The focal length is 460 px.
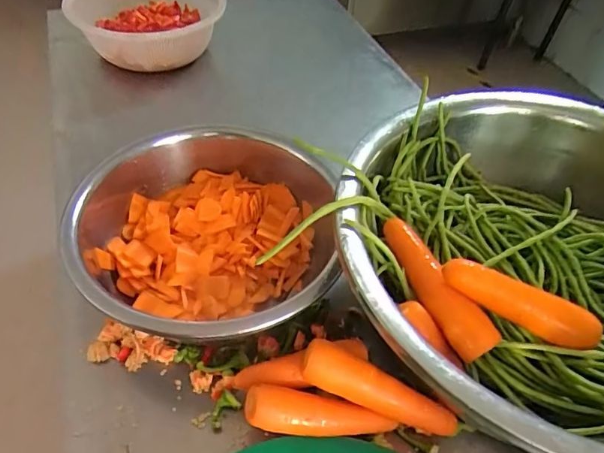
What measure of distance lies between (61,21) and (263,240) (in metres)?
0.73

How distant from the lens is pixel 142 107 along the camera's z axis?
40.62 inches

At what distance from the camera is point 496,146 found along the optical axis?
74.4 centimetres

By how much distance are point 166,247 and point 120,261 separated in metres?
0.07

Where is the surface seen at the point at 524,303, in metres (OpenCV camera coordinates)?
(0.237, 0.083, 0.501)

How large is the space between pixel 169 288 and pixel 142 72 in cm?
59.0

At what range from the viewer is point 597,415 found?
468 mm

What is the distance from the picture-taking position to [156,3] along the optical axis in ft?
3.62

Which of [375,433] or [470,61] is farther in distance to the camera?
[470,61]

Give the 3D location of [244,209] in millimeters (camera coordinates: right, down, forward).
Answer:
(-87, -25, 699)

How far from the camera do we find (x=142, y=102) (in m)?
1.03

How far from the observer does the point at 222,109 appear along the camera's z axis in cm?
99.1

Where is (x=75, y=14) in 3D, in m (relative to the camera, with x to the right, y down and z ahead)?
(-0.476, -0.440, 0.982)

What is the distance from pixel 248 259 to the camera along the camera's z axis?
668mm

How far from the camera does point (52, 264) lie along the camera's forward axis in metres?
2.39

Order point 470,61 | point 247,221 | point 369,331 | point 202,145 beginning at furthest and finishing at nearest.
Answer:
point 470,61
point 202,145
point 247,221
point 369,331

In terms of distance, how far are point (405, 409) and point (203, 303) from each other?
296 mm

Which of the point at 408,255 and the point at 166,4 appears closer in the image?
the point at 408,255

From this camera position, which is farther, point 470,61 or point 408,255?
point 470,61

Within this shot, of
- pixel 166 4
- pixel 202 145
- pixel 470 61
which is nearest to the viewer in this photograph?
pixel 202 145

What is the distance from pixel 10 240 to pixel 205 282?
2.24m

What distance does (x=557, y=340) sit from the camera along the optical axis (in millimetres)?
508

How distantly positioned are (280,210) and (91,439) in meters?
0.41
